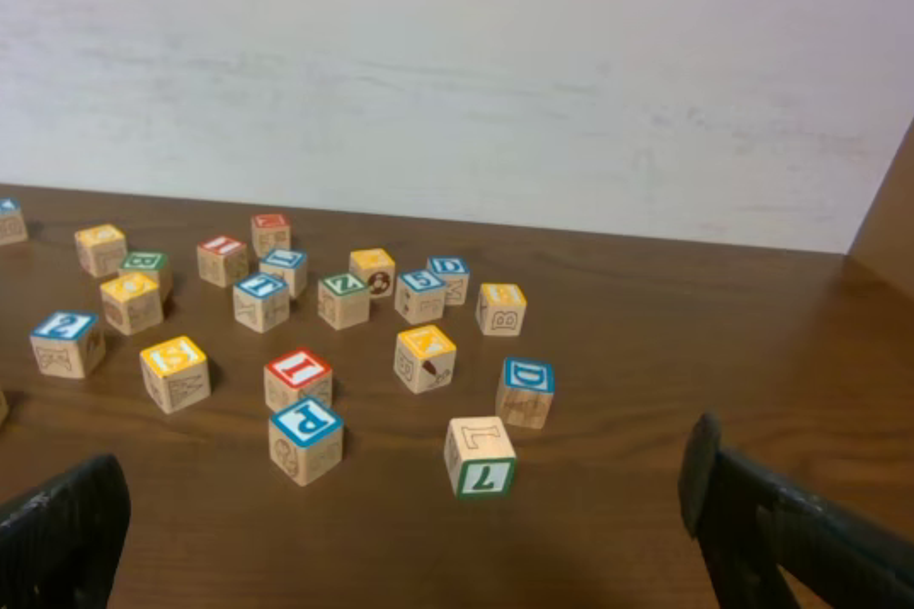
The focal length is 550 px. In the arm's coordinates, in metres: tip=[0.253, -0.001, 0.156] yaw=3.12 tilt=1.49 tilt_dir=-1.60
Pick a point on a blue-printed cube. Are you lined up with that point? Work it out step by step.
Blue-printed cube: pixel (528, 380)
Spot straight below the gripper: below the picture
Gap right in the picture: about 0.087 m
Gap up in the picture: about 0.211 m
Picture right, in the arm's axes = (cos(yaw), sin(yaw)) = (cos(3.12), sin(3.12)) = (-1.000, 0.022)
Picture up, in the arm's axes = (-sin(yaw), cos(yaw)) = (-0.022, -1.000)
Move = gap right * picture right + gap up * picture up = 0.087 * (-1.000, 0.022) + 0.211 * (-0.022, -1.000) = (-0.092, -0.209) m
Target = tip + move = (0.253, -0.001) + (-0.092, -0.209) = (0.161, -0.210) m
Length of the move = sqrt((-0.092)^2 + (-0.209)^2) = 0.228 m
Lined up (within 0.02 m)? 0.228 >= 0.02, so no
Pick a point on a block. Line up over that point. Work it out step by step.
Block: pixel (305, 424)
Spot straight below the gripper: below the picture
Gap right in the picture: about -0.042 m
Gap up in the picture: about 0.157 m
Picture right, in the arm's axes = (cos(yaw), sin(yaw)) = (cos(3.12), sin(3.12)) = (-1.000, 0.022)
Picture up, in the arm's axes = (-sin(yaw), cos(yaw)) = (-0.022, -1.000)
Move = gap right * picture right + gap up * picture up = -0.042 * (-1.000, 0.022) + 0.157 * (-0.022, -1.000) = (0.039, -0.158) m
Target = tip + move = (0.253, -0.001) + (0.039, -0.158) = (0.292, -0.159) m
Length of the move = sqrt(0.039^2 + (-0.158)^2) = 0.163 m
Already lined up (within 0.02 m)? 0.163 >= 0.02, so no
